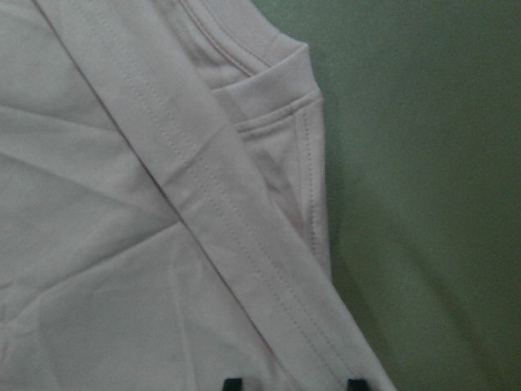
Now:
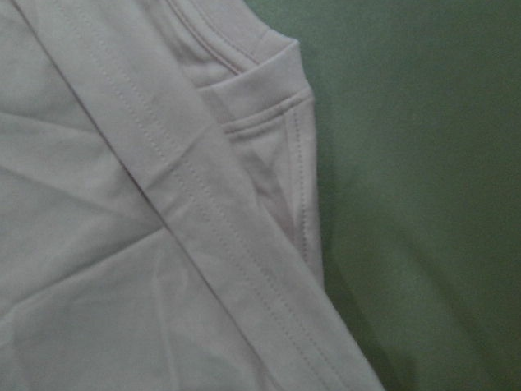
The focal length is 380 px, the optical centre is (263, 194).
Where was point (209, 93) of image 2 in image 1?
[222, 94]
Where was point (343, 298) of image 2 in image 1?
[350, 290]
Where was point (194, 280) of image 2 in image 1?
[208, 271]
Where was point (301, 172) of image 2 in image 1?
[309, 170]
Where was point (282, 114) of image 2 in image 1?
[292, 114]
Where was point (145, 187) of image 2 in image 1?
[162, 183]
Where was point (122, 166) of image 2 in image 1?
[141, 163]
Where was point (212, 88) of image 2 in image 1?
[225, 89]
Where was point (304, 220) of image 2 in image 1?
[312, 215]
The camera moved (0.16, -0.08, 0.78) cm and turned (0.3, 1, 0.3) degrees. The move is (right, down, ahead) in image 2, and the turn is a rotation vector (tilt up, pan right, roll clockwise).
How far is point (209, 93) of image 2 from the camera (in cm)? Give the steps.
In image 1: (222, 94)
Lens distortion: small
Without the rotation = (222, 94) rotated by (-0.3, -1, -0.3) degrees = (215, 96)
Parallax in x = 215 - 209 = 6 px, too small to triangulate
Depth by eye ~ 14.7 cm
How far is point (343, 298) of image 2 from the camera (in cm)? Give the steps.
In image 1: (350, 290)
Lens distortion: small
Without the rotation = (350, 290) rotated by (-0.3, -1, -0.3) degrees = (344, 291)
Parallax in y = 291 - 298 = -7 px, too small to triangulate
Depth by eye ~ 14.7 cm
